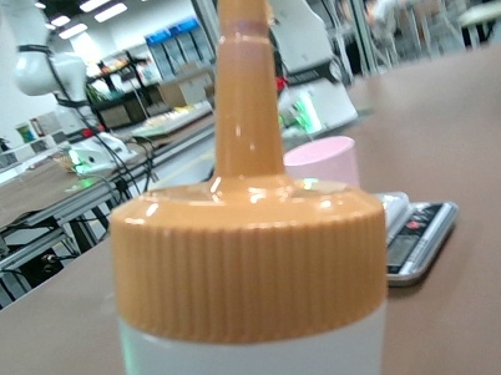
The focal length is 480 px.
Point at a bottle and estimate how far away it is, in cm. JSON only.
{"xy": [252, 345], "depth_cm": 7.4}
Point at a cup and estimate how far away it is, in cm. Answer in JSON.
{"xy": [323, 160], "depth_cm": 46.6}
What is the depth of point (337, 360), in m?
0.08
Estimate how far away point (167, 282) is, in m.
0.07
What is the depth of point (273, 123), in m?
0.09
